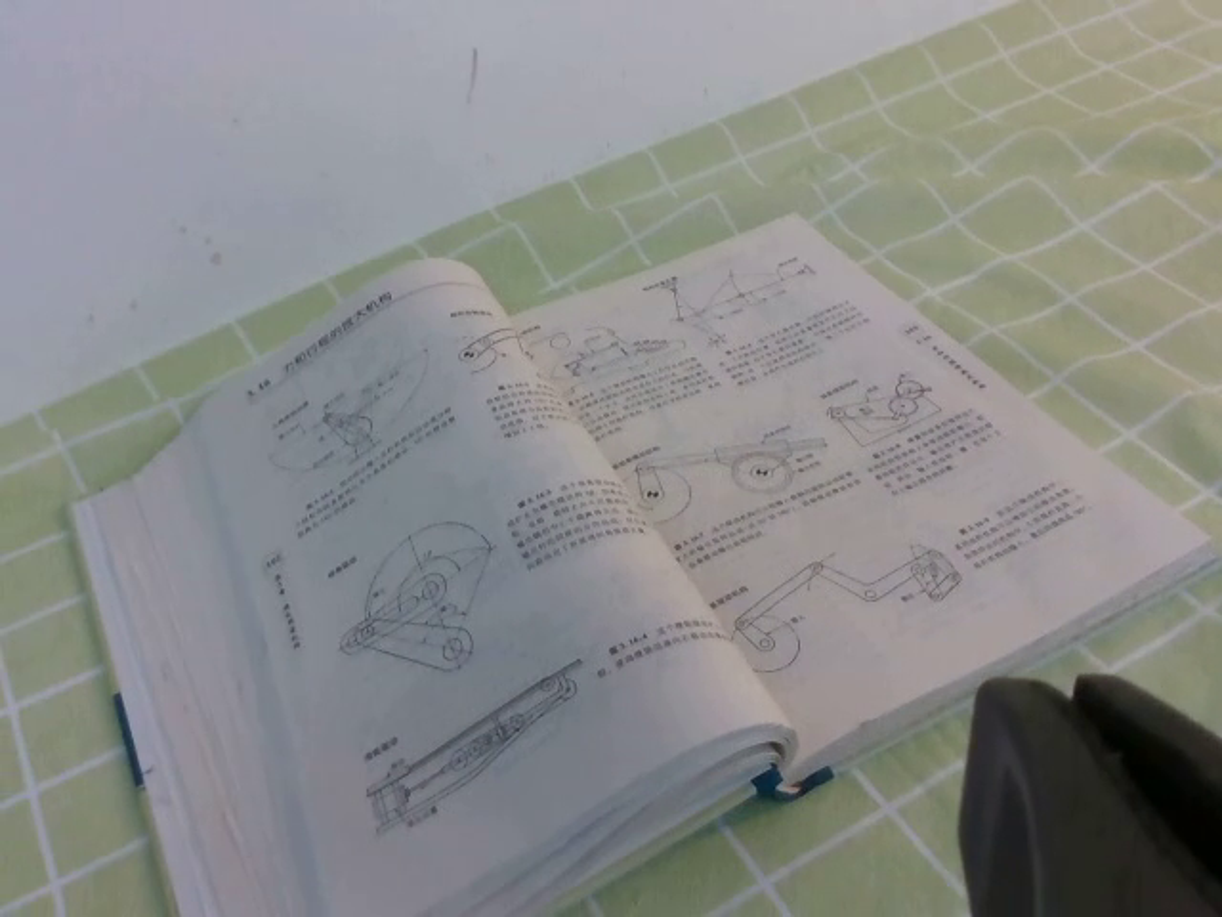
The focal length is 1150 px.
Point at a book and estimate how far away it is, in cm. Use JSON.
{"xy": [478, 593], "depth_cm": 40.9}
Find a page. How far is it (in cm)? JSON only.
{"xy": [888, 526], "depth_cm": 44.8}
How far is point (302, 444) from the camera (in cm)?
49.7
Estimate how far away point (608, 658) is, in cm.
37.4
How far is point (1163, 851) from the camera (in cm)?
7.9
